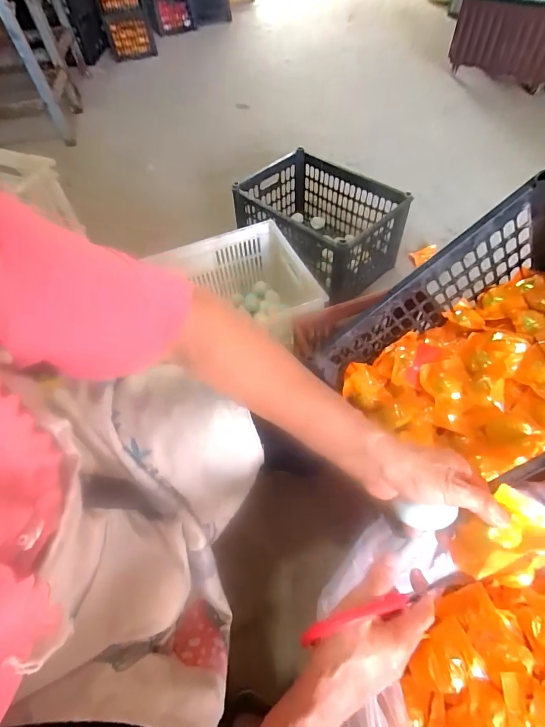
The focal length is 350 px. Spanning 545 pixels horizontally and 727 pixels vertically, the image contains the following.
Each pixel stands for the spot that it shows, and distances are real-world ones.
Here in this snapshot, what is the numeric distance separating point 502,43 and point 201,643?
7.962ft

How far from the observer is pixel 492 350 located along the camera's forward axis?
0.575 meters

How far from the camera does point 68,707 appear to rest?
1.009 ft

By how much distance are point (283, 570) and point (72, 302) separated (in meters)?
0.679

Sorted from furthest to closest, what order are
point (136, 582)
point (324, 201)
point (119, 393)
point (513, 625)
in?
point (324, 201) > point (513, 625) > point (119, 393) > point (136, 582)

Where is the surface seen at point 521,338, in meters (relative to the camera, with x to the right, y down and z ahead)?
(0.392, -0.039, 0.558)

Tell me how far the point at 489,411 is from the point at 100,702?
599mm

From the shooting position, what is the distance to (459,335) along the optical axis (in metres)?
0.651

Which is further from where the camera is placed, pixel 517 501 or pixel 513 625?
pixel 513 625

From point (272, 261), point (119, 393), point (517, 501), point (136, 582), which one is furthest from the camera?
point (272, 261)

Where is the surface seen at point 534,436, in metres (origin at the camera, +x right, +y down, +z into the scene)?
(0.386, 0.108, 0.523)

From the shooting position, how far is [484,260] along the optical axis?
57.3cm

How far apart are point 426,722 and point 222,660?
0.258 m

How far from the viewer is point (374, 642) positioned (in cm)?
28.2

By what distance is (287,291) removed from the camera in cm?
96.2

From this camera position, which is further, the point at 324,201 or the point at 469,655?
the point at 324,201

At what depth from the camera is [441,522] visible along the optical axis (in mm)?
317

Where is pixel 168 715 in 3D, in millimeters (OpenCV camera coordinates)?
(-97, 329, 332)

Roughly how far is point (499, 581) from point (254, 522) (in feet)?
1.496

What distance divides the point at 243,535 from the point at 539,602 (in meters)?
0.515

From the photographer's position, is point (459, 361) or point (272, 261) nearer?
point (459, 361)

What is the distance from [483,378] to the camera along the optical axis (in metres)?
0.563

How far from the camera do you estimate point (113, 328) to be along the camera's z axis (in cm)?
26.7
